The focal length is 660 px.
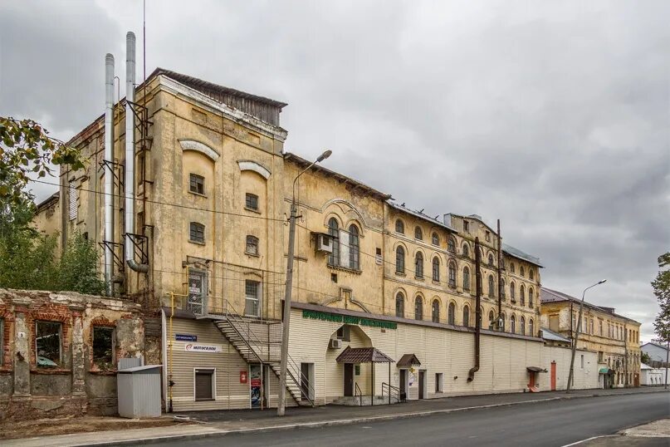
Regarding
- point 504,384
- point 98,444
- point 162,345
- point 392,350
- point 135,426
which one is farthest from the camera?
point 504,384

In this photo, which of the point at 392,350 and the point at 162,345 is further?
the point at 392,350

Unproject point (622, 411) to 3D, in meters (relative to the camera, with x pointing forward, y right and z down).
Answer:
(31.09, 13.51, 8.84)

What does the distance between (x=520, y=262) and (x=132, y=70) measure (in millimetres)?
38240

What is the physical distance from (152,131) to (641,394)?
158 ft

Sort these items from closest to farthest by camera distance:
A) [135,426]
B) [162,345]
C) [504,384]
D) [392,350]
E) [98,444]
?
[98,444]
[135,426]
[162,345]
[392,350]
[504,384]

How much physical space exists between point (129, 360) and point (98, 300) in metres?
2.34

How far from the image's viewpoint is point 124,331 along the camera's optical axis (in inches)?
925

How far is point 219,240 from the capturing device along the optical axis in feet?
90.5

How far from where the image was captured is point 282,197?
3083 centimetres

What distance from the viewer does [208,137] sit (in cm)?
2786

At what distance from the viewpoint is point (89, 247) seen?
2802cm

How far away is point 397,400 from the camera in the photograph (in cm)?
3472

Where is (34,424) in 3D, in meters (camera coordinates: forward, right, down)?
(18.67, -8.49, 5.69)

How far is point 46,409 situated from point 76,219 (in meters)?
12.8

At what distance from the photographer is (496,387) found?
154 ft

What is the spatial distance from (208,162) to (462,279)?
23814 millimetres

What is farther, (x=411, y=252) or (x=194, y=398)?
(x=411, y=252)

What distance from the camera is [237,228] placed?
28.5 metres

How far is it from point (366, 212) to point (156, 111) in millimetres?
14180

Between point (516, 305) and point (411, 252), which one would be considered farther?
point (516, 305)

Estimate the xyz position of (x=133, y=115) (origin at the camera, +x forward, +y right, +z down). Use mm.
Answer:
(26625, -8124, -4329)

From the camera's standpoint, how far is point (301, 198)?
106 ft
